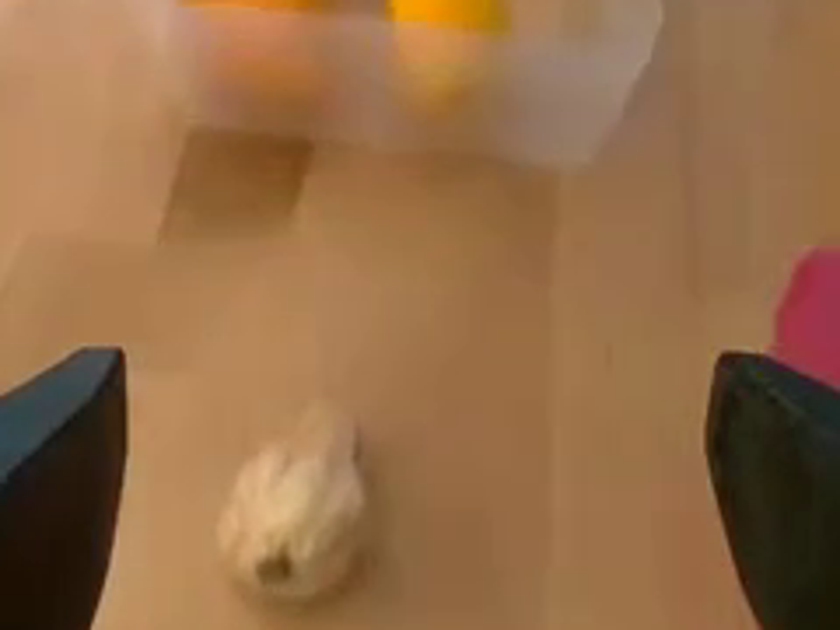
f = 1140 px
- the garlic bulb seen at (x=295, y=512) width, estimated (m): 0.039
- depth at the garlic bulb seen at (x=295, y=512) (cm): 29.8
